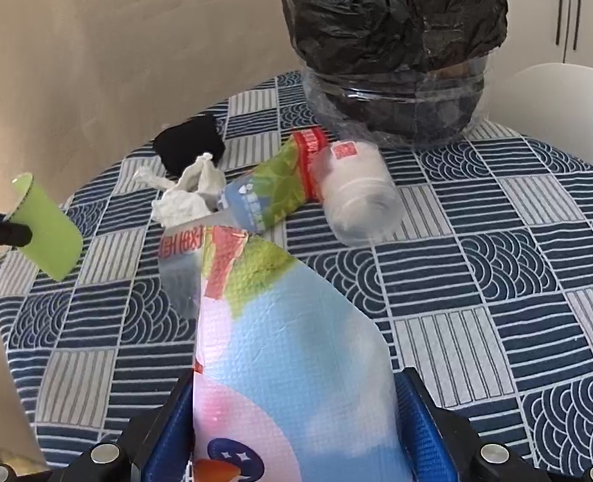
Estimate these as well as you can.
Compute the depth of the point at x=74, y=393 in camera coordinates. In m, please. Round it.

About 0.27 metres from the camera.

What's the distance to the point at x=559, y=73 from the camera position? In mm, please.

455 millimetres from the camera.

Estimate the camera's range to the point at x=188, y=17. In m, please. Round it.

It's roughly 0.67 metres from the lens.

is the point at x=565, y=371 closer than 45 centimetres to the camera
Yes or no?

Yes.

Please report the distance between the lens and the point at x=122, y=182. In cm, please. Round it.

It's about 49 centimetres away.

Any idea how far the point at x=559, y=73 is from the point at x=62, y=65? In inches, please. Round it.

Estimated: 31 inches.

